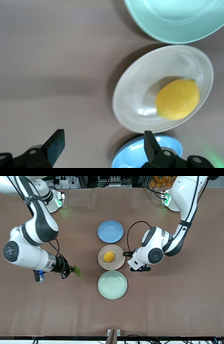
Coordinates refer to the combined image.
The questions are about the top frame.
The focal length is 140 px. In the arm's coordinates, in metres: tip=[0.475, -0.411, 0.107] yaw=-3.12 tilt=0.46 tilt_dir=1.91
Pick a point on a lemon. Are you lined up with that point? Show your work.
Lemon: at (177, 99)
Where the gripper would land: (98, 91)
Error right in the image ≈ 0.139 m
Error up in the image ≈ -0.011 m
Image right, in the arm's axes = (cos(yaw), sin(yaw)) = (cos(-3.12), sin(-3.12)) = (-1.000, -0.022)
Image up, in the arm's axes = (-sin(yaw), cos(yaw)) = (0.022, -1.000)
Move = error right × image right + error up × image up = 0.139 × (-1.000, -0.022) + (-0.011) × (0.022, -1.000) = (-0.139, 0.008) m
Goal = tip + move = (0.475, -0.411) + (-0.139, 0.008) = (0.336, -0.403) m
Distance to move = √((-0.139)² + 0.008²) = 0.139 m
Lined up (within 0.02 m)? 0.139 ≥ 0.02, so no
